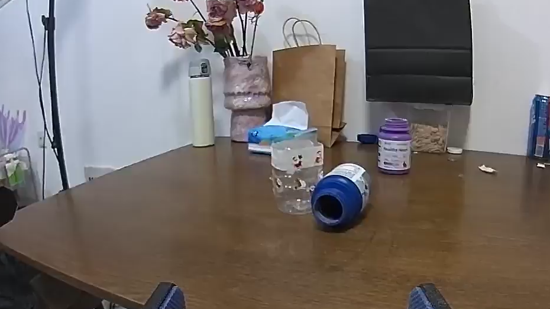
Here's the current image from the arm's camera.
A caption banner slides in from one edge of the photo. From which edge, top or bottom, must it come to cover the purple jar before the blue cup?
top

Suppose a depth sensor's output is colored so far things are bright and near things are dark. Which of the blue cup or the purple jar shows up darker?
the blue cup

Starting from the middle of the photo, should the arm slide left or right to avoid the purple jar?
left

